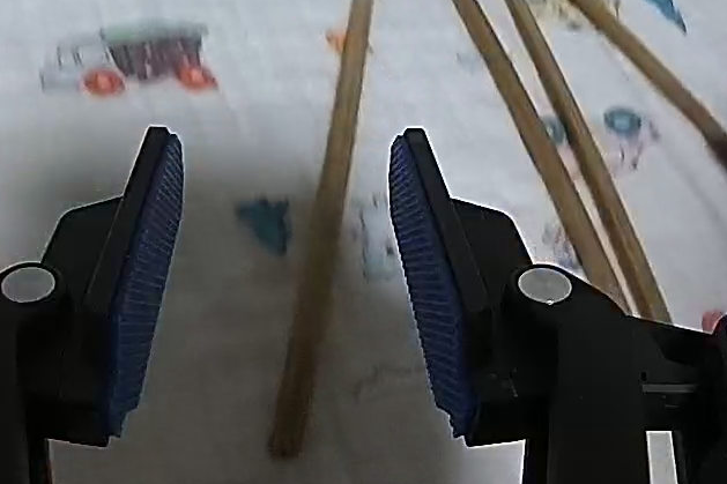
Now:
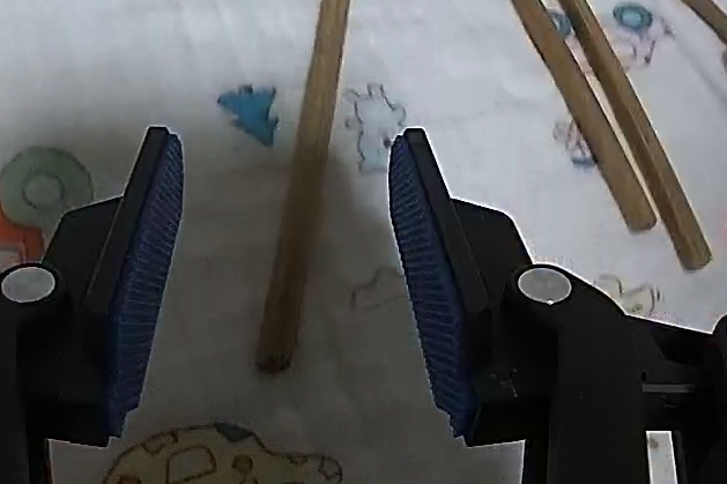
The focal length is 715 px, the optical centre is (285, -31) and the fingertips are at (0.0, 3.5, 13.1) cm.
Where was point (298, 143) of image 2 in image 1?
[309, 249]
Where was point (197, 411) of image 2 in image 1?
out of view
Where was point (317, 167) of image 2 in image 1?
[326, 270]
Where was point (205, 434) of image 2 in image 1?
out of view
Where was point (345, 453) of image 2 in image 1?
out of view
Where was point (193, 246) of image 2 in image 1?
[212, 339]
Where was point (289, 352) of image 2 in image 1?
[299, 440]
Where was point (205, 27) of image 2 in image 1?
[223, 140]
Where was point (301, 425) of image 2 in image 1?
out of view
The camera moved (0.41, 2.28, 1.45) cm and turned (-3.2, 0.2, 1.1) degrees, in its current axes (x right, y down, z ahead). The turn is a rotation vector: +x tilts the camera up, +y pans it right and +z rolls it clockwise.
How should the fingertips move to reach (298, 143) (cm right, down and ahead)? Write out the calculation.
Match in image 1: (309, 249)
Lens distortion: too large to triangulate
Depth ≈ 17.1 cm
Right of the camera = (x - centre x) * depth / focal length = (298 - 285) * 17.1 / 715 = 0.3 cm
Down from the camera = (y - centre y) * depth / focal length = (143 - (-31)) * 17.1 / 715 = 4.2 cm
Offset = (right, down, depth) - fingertips = (0.3, 4.2, 17.1) - (0.0, 3.5, 13.1) = (0.3, 0.7, 4.0) cm
Between the fingers? no
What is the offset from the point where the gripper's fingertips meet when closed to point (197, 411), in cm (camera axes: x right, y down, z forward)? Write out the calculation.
Match in image 1: out of view, so can't triangulate
Depth ≈ 12.1 cm
Right of the camera ≈ -1.8 cm
Down from the camera ≈ 8.8 cm
Offset = (right, down, depth) - fingertips = (-1.8, 8.8, 12.1) - (0.0, 3.5, 13.1) = (-1.8, 5.3, -1.0) cm
Between the fingers? no
